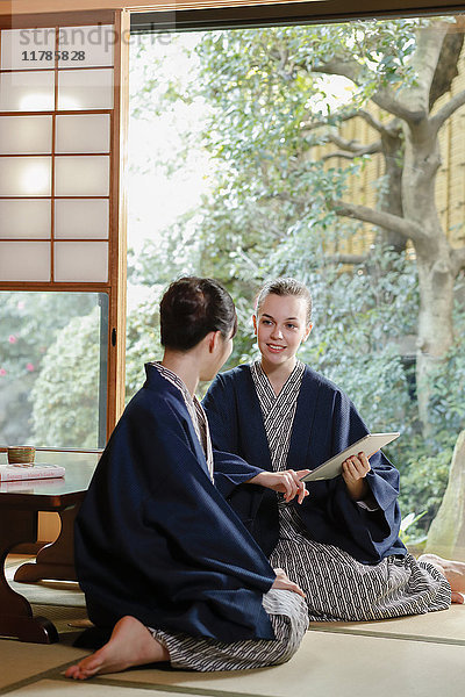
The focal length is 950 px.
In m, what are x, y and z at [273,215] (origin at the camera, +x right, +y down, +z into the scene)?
(0.29, -0.94, 6.70)

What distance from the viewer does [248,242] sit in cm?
688

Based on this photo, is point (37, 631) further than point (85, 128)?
No

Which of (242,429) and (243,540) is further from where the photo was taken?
(242,429)

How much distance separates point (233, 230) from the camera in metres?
6.89

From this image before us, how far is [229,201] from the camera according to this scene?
6.85 m

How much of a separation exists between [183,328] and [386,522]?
114 centimetres

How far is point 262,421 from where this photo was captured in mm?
3502

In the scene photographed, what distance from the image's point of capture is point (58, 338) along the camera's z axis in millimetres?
7121

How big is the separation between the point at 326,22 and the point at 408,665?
3.31 m

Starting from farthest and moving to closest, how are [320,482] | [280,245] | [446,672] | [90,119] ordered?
[280,245] → [90,119] → [320,482] → [446,672]

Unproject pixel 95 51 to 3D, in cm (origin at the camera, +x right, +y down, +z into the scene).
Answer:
(-70, -153, 487)

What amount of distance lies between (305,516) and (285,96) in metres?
3.86

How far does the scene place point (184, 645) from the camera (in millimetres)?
2586

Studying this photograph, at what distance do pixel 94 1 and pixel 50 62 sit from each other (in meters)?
0.41

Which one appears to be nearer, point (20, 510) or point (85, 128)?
point (20, 510)

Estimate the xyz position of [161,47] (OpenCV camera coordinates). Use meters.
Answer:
(-0.53, -2.26, 7.07)

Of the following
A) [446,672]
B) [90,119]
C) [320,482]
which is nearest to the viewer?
[446,672]

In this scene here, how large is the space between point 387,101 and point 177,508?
4300 mm

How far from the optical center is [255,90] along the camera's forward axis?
661cm

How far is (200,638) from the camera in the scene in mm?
2604

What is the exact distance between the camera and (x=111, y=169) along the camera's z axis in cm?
483

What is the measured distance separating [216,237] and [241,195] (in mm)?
380
